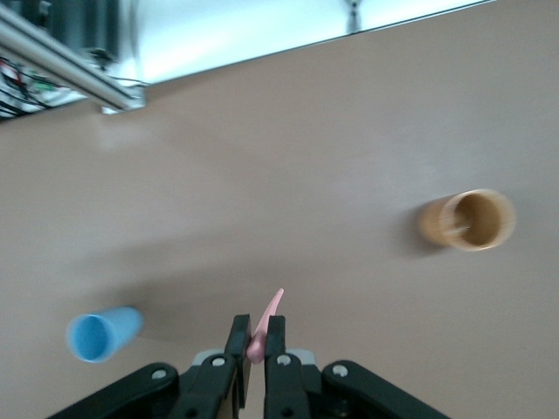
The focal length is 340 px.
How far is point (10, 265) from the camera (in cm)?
69.7
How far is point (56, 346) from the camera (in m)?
0.678
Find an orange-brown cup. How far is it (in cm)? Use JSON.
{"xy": [472, 220], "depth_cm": 53.0}
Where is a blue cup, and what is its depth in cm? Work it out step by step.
Location: (96, 335)
Edges: (101, 312), (110, 356)
Span in the image = sqrt((110 - 101)**2 + (356 - 312)**2) = 45 px
Real span ~ 7.6 cm
Distance = focal length * real span / span in the image = 340 * 7.6 / 45 = 57.4 cm
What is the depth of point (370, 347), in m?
0.589
